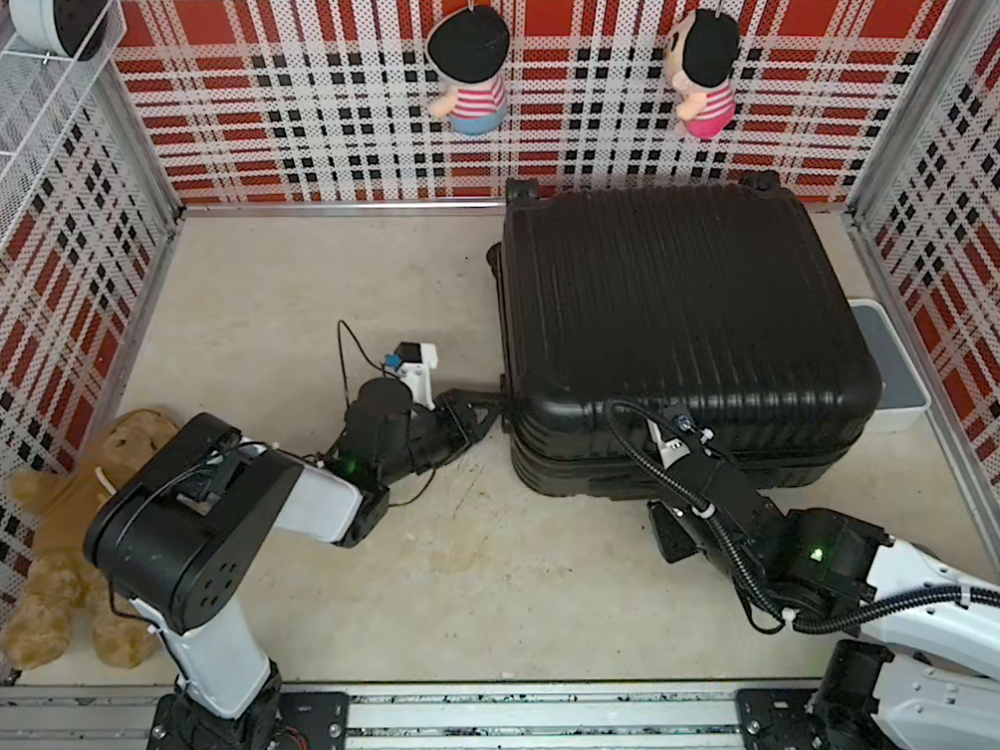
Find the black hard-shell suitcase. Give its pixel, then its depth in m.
(673, 297), 0.863 m
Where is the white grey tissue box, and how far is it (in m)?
(904, 397), 0.949 m
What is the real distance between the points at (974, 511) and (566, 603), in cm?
53.8
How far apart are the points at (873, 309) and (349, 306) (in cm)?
76.8
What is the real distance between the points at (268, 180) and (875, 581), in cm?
105.1
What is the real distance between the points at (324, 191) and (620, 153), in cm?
51.5
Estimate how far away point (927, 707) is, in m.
0.597
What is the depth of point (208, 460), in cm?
56.0
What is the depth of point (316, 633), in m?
0.824
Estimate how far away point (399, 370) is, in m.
0.867
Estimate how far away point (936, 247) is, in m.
1.087
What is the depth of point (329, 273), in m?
1.161
